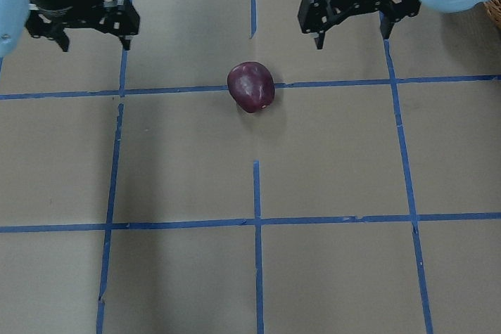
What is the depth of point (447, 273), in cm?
74.1
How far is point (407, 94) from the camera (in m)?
0.864
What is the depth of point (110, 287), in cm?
75.4
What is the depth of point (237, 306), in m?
0.734
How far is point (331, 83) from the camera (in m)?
0.878
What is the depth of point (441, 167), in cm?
80.6
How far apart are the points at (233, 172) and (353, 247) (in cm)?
22.3
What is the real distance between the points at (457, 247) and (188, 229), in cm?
41.9
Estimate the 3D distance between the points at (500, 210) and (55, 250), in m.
0.706
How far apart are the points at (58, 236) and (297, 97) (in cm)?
46.0
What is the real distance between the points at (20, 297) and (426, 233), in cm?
63.7
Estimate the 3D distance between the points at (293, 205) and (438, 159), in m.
0.254
